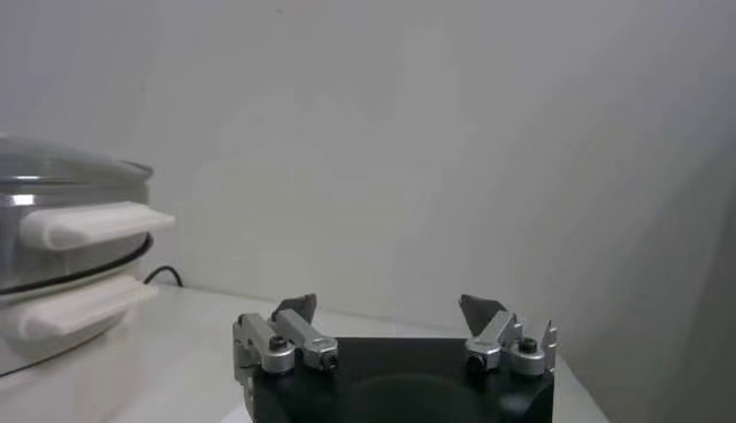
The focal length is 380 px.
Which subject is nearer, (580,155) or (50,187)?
(50,187)

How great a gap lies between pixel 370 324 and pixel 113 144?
1.730ft

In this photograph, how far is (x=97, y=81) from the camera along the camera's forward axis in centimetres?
62.4

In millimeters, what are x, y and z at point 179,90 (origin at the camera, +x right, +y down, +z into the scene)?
(-314, -200, 610)

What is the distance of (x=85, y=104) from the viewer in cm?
63.0

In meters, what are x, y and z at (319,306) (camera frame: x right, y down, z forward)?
(-0.089, 0.155, 0.629)

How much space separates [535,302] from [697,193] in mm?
267

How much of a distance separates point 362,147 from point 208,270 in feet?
1.122

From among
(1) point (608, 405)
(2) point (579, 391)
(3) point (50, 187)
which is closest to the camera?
(3) point (50, 187)

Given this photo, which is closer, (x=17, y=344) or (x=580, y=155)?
(x=17, y=344)

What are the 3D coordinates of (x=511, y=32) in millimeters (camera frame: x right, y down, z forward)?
(194, -251, 522)

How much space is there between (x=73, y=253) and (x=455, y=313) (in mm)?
496

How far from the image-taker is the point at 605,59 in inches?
20.00

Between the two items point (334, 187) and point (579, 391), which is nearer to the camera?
point (579, 391)

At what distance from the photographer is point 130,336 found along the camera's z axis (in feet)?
1.185

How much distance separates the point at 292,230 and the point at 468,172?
0.961ft

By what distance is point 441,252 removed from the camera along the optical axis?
0.585 m

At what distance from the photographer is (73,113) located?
63.5cm

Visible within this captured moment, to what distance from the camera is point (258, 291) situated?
64.2 cm

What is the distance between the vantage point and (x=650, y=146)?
51.7cm

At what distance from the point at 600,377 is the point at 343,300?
418 millimetres

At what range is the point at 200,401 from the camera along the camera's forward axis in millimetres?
371

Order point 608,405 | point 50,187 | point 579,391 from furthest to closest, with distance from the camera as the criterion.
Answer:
point 608,405
point 579,391
point 50,187
